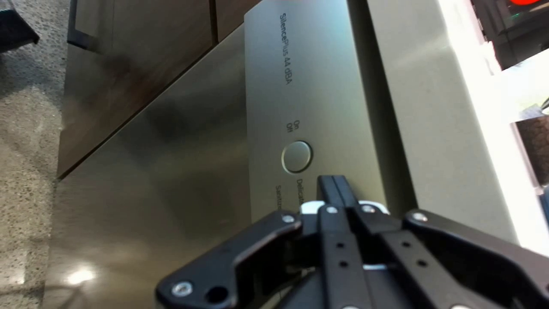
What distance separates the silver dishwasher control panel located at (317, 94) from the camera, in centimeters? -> 20.1 cm.
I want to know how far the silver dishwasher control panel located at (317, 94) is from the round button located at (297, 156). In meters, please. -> 0.042 m.
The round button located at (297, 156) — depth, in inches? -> 7.8 in.
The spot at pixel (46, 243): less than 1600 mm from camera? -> Yes.
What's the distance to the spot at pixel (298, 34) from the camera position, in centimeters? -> 22.4 cm.
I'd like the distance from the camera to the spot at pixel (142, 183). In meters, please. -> 0.398 m.
